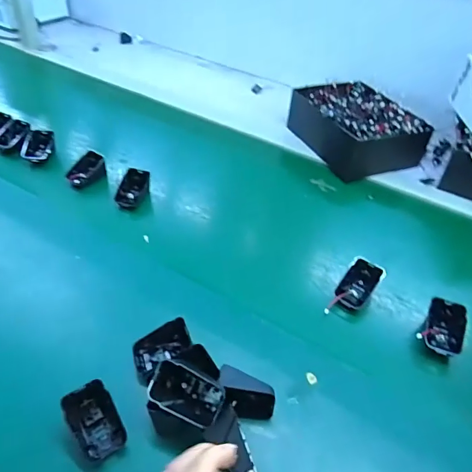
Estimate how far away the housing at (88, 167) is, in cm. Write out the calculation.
Endpoints: (68, 181), (104, 159)
True span ~ 7.2 cm
Span in pixels = sqrt((104 - 68)**2 + (181 - 159)**2) = 42 px
Focal length ~ 410 px
Depth = focal length * true span / span in pixels = 410 * 7.2 / 42 = 70.3 cm
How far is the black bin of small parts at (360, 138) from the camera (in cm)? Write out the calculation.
Endpoints: (293, 90), (416, 166)
True span ~ 29.2 cm
Span in pixels = sqrt((416 - 293)**2 + (166 - 90)**2) = 145 px
Depth = focal length * true span / span in pixels = 410 * 29.2 / 145 = 82.6 cm
